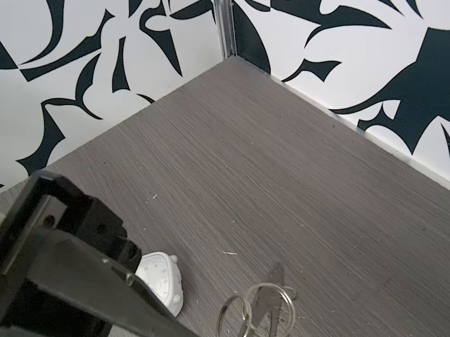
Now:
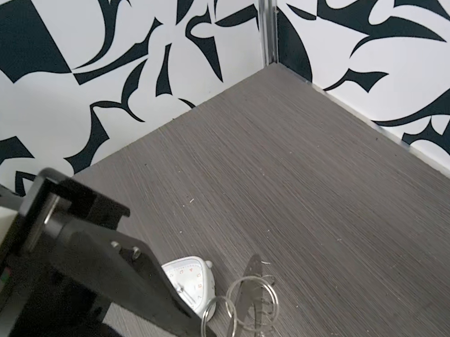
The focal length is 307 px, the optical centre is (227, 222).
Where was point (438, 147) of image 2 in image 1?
[390, 131]
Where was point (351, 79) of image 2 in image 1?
[307, 69]
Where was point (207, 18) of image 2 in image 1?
[161, 11]
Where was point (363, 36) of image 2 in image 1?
[316, 26]
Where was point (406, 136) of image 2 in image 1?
[361, 123]
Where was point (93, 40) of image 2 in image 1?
[40, 34]
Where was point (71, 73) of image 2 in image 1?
[18, 69]
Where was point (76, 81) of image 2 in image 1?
[23, 78]
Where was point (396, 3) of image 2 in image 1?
out of view
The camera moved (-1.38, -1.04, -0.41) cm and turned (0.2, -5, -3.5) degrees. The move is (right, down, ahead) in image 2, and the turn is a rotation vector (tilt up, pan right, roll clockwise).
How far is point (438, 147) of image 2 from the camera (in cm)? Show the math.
In image 1: (390, 131)
Lens distortion: small, but non-square pixels can throw off triangulation
Depth by eye ~ 54.0 cm
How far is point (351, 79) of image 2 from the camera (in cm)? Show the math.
In image 1: (307, 69)
Lens distortion: small, but non-square pixels can throw off triangulation
Depth by eye ~ 64.1 cm
